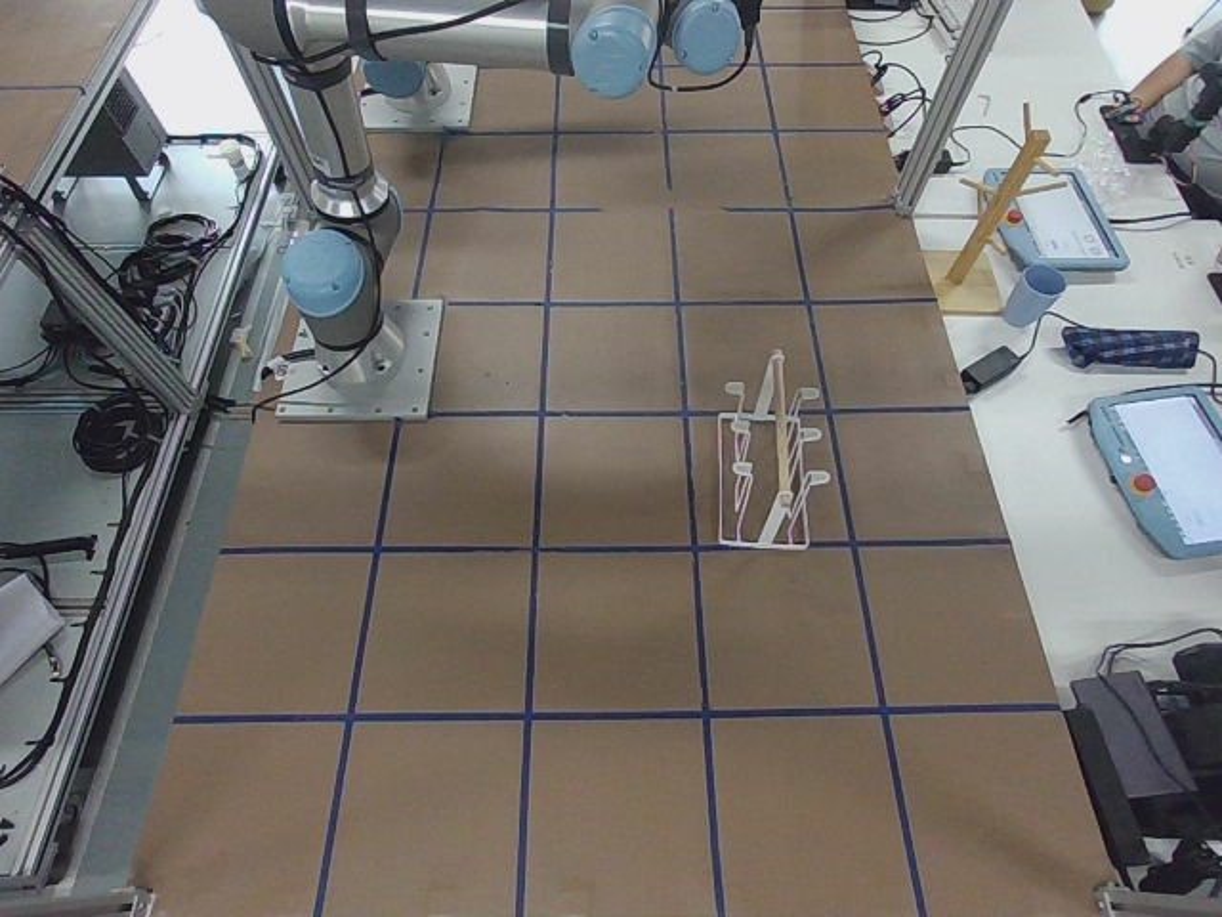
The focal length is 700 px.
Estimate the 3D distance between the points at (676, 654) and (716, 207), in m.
0.898
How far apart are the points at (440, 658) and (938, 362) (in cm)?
95.2
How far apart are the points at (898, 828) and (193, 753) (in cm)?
90.9
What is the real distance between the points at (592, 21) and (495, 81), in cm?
110.1
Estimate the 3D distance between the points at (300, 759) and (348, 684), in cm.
10.4
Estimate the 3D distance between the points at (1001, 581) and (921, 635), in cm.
15.5
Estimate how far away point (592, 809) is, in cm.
89.1
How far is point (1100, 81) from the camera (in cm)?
175.0
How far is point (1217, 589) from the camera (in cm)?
110.0
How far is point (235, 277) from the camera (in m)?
2.232
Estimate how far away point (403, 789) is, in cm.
90.6
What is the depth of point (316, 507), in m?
1.096
